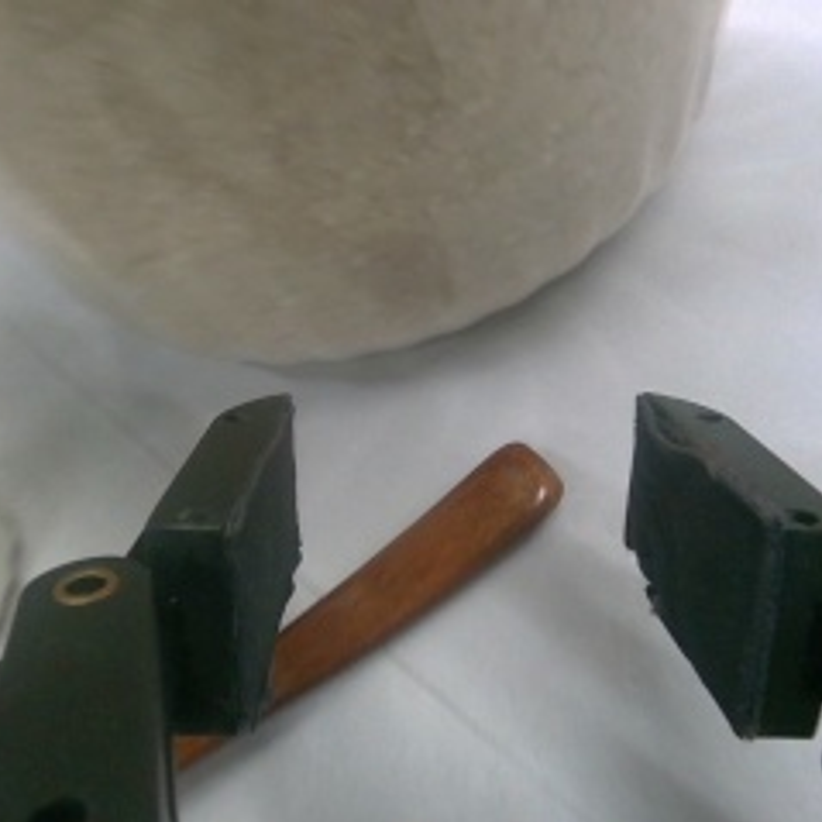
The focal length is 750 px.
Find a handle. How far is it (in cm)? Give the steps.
Position in the image: (428, 562)
Edges: (381, 555), (428, 611)
Apparent size = √((428 − 381)² + (611 − 555)²) = 73 px
Actual size ≈ 1.3 cm
Distance = focal length × actual size ÷ apparent size = 750 × 1.3 ÷ 73 = 13.4 cm
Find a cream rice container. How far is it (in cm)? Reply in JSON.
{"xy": [325, 156], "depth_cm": 10.5}
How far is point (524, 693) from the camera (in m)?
0.12
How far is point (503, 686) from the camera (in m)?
0.13
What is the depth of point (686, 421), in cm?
9.1
